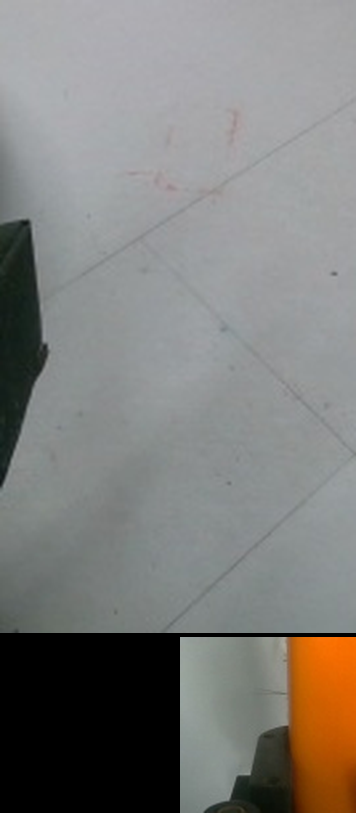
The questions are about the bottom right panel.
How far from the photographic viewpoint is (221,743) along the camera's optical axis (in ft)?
0.703

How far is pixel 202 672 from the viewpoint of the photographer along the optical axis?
22.1 centimetres

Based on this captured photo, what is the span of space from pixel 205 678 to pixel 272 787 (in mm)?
154

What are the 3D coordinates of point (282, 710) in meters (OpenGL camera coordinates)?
(0.009, 0.009, -0.215)

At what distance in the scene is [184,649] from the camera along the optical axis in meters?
0.223

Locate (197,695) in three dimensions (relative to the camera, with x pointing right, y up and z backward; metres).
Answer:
(-0.042, 0.018, -0.219)

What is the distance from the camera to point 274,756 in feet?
0.296

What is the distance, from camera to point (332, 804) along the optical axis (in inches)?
3.43

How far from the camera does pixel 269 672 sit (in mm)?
218

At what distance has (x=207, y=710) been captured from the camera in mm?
217

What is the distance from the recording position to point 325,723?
84mm

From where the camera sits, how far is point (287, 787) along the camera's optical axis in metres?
0.077

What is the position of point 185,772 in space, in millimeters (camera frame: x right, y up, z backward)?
(-48, -28, -213)
